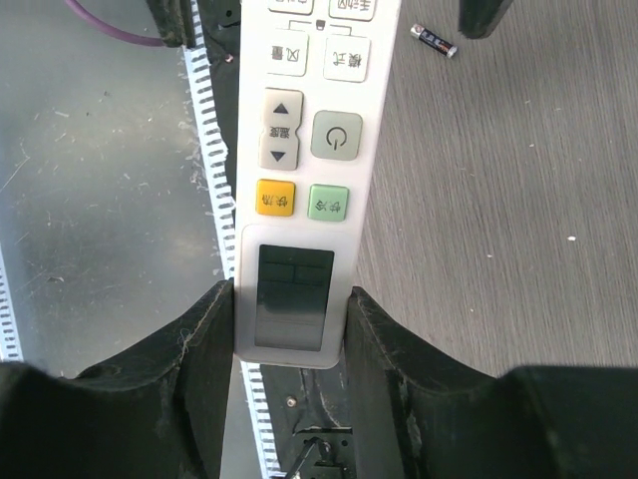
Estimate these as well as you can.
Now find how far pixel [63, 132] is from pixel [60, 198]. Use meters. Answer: The 3D distance between pixel [60, 198] and pixel [63, 132] comes to 0.080 meters.
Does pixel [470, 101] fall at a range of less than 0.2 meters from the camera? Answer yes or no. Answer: No
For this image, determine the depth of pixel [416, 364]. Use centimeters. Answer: From the viewpoint of this photo, pixel [416, 364] is 7.9 centimeters away.
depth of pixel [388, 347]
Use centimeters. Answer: Relative to the camera, pixel [388, 347] sits at a depth of 8.8 centimeters.
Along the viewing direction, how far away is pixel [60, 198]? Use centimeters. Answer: Pixel [60, 198] sits 51.5 centimeters from the camera.
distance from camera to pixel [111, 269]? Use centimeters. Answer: The camera is separated from pixel [111, 269] by 50.0 centimeters.
